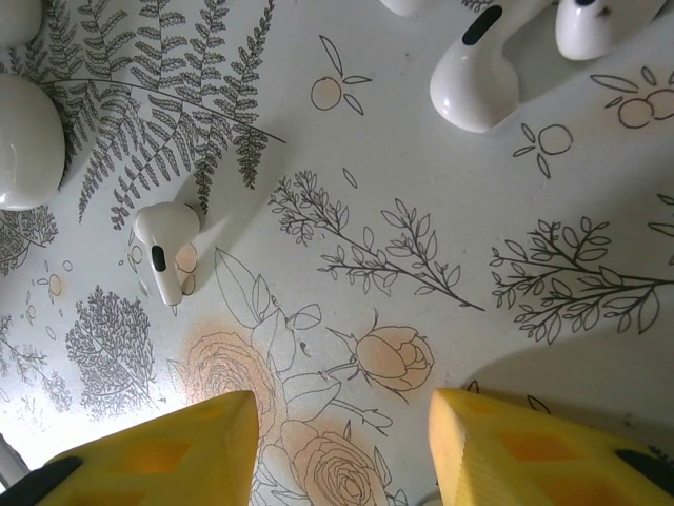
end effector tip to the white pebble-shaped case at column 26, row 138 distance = 5.6 inches
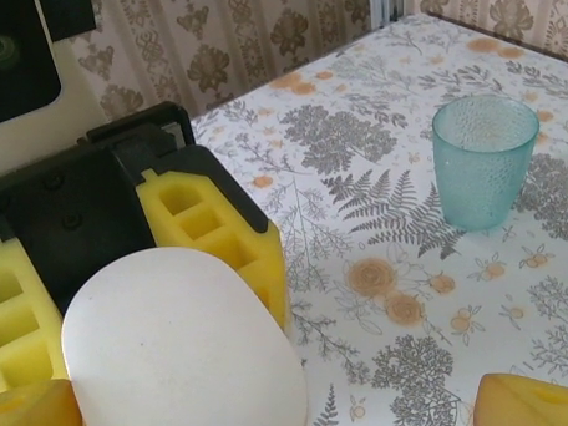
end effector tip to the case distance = 0.8 inches
